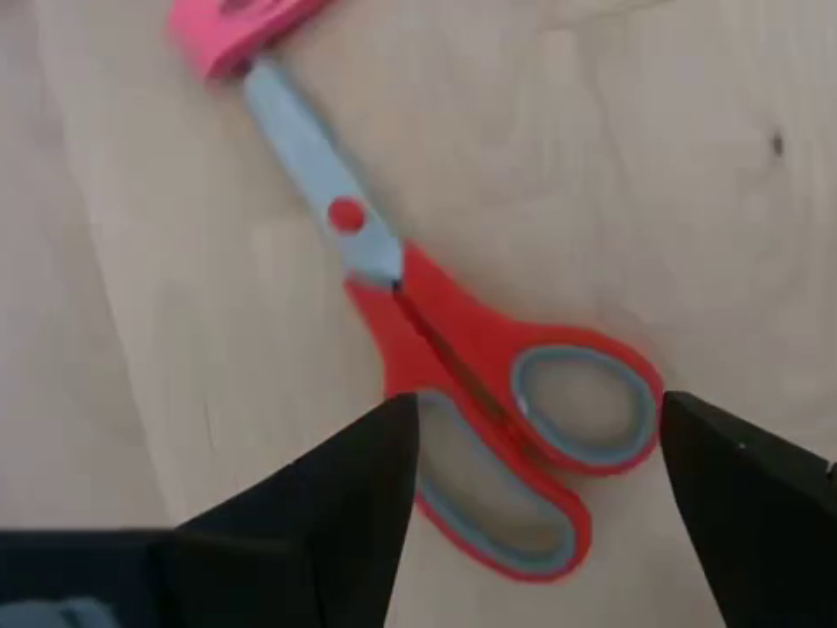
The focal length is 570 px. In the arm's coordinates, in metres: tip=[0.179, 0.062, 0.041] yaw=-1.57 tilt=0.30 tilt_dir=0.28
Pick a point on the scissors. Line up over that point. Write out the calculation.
Scissors: at (459, 351)
Going straight down, the gripper lands at: (535, 370)
Offset right in the picture ≈ -0.020 m
Offset up in the picture ≈ 0.005 m
Picture right, in the arm's axes = (cos(yaw), sin(yaw)) = (cos(-1.57), sin(-1.57)) = (0.001, -1.000)
Picture up, in the arm's axes = (-sin(yaw), cos(yaw)) = (1.000, 0.001)
Move = offset right × picture right + offset up × picture up = -0.020 × (0.001, -1.000) + 0.005 × (1.000, 0.001) = (0.005, 0.020) m
New position = tip + move = (0.179, 0.062) + (0.005, 0.020) = (0.184, 0.082) m
Length of the move = √(0.005² + 0.020²) = 0.021 m
Lined up to begin with (within 0.02 m)? 0.021 ≥ 0.02, so no
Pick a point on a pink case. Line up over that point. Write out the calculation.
Pink case: at (224, 28)
Going straight down, the gripper lands at: (535, 370)
Offset right in the picture ≈ -0.083 m
Offset up in the picture ≈ 0.091 m
Picture right, in the arm's axes = (cos(yaw), sin(yaw)) = (cos(-1.57), sin(-1.57)) = (0.001, -1.000)
Picture up, in the arm's axes = (-sin(yaw), cos(yaw)) = (1.000, 0.001)
Move = offset right × picture right + offset up × picture up = -0.083 × (0.001, -1.000) + 0.091 × (1.000, 0.001) = (0.091, 0.083) m
New position = tip + move = (0.179, 0.062) + (0.091, 0.083) = (0.270, 0.145) m
Length of the move = √(0.091² + 0.083²) = 0.123 m
Lined up to begin with (within 0.02 m)? 0.123 ≥ 0.02, so no
